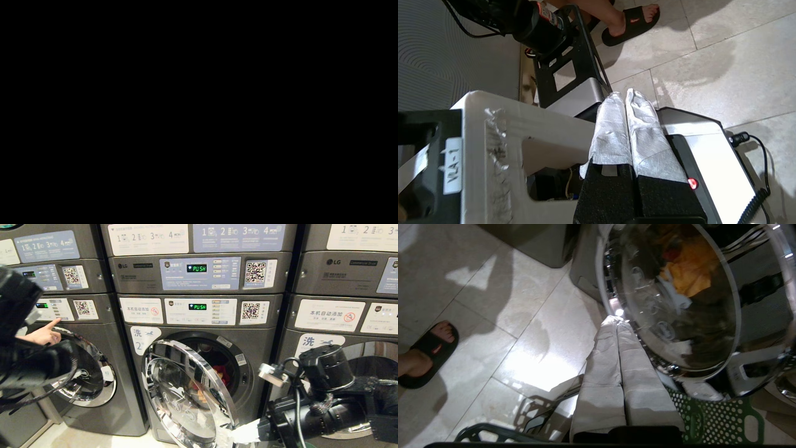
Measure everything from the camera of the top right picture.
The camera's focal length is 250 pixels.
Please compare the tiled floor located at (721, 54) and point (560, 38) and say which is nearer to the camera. It's point (560, 38).
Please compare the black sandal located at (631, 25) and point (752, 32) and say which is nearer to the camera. It's point (752, 32).
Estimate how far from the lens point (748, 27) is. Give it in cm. 100.3cm or so.
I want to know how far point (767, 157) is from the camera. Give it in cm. Depth: 83.4cm.
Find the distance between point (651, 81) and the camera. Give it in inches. Around 46.1in.
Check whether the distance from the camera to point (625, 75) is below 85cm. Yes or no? No.
